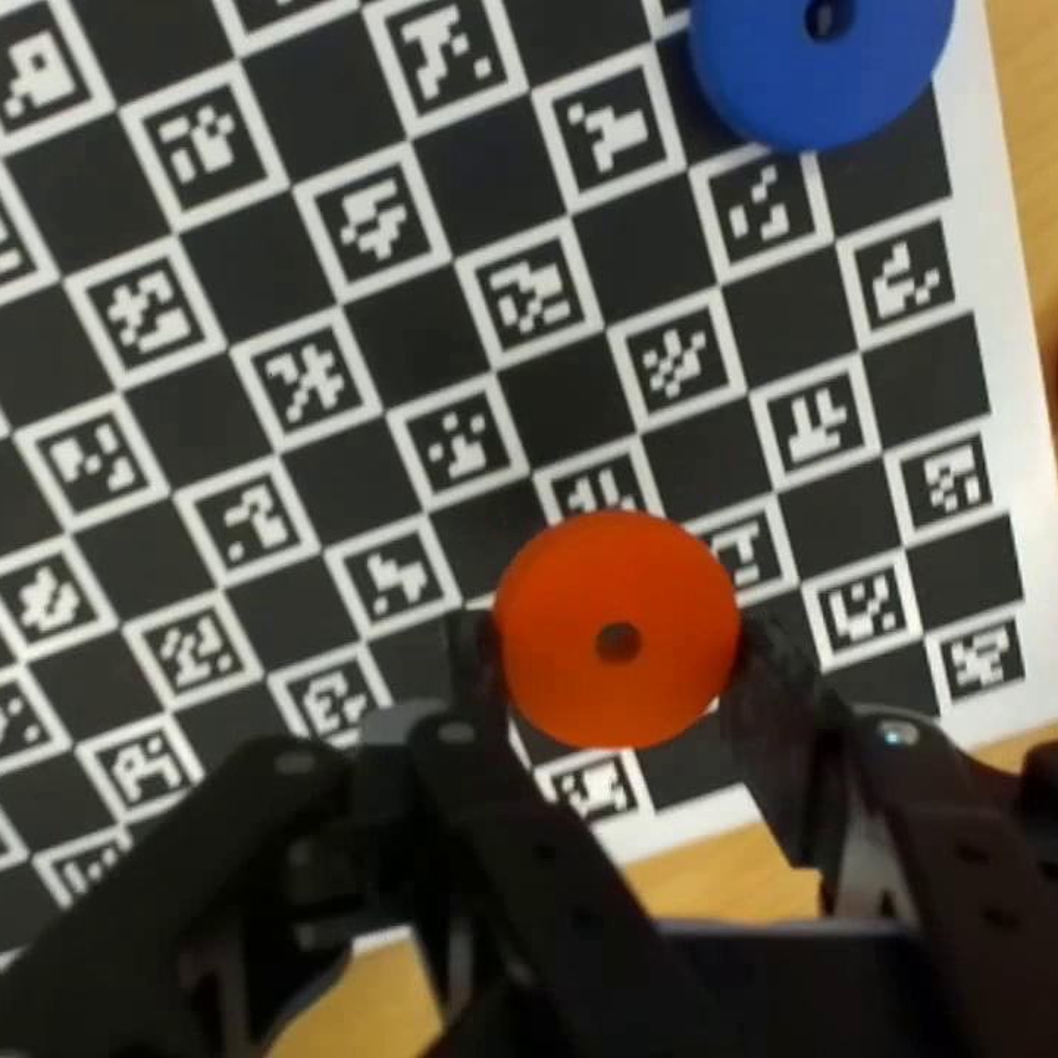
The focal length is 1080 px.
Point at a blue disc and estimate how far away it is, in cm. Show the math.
Position in the image: (816, 68)
Endpoints: (698, 75), (930, 75)
Span in the image = 930 - 698 = 232 px
Physical span ≈ 3.4 cm
Depth = focal length * physical span / span in the image = 1080 * 3.4 / 232 = 15.8 cm
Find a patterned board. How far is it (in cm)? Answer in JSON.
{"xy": [78, 335], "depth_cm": 17.7}
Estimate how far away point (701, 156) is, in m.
0.172
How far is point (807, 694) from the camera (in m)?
0.137
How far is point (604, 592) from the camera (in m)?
0.156
